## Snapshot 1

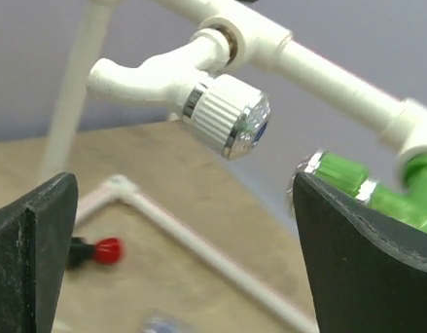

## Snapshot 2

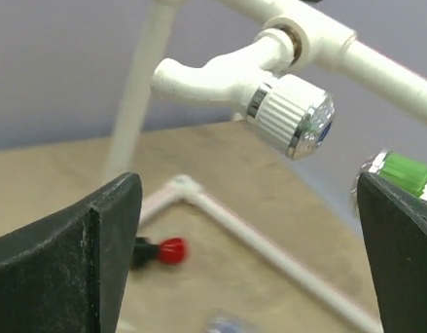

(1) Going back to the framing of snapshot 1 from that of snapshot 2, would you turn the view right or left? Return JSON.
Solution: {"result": "right"}
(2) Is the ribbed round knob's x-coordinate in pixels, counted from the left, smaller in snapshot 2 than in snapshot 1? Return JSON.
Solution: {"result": "no"}
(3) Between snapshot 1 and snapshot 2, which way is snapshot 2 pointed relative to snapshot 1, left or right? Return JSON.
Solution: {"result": "left"}
